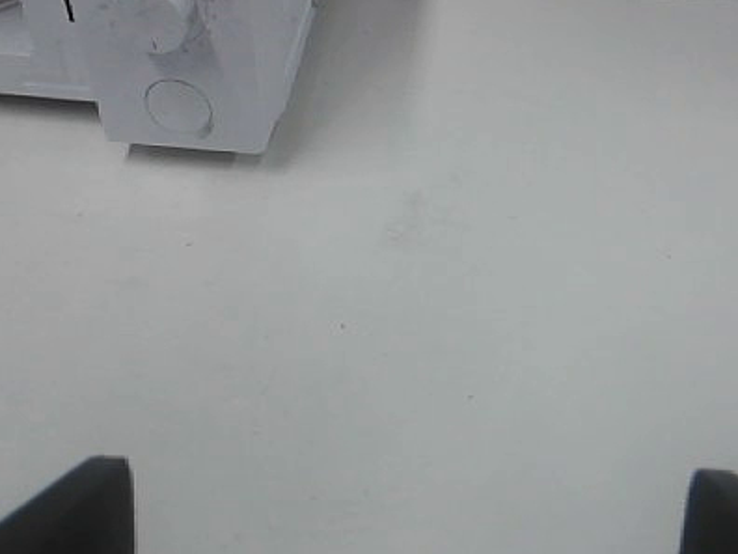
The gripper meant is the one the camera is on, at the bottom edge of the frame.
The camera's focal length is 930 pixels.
distance left right from fingers to the round button located at <153, 4>? 11.9 centimeters to the left
how far do the fingers have to go forward to get to the round button located at <153, 4> About 36.8 centimeters
Seen from my wrist camera, is the round button located at <153, 4> above or below my line, and how far? 3.8 centimeters up
